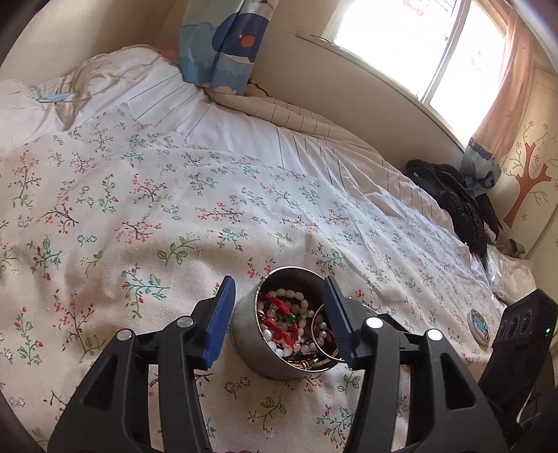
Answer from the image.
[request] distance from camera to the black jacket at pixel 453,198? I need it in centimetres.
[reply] 70
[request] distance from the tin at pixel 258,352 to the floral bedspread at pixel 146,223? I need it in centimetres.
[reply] 17
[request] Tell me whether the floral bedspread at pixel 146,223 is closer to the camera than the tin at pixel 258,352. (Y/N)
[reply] N
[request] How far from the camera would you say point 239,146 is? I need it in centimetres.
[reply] 49
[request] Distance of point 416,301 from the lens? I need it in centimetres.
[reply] 28
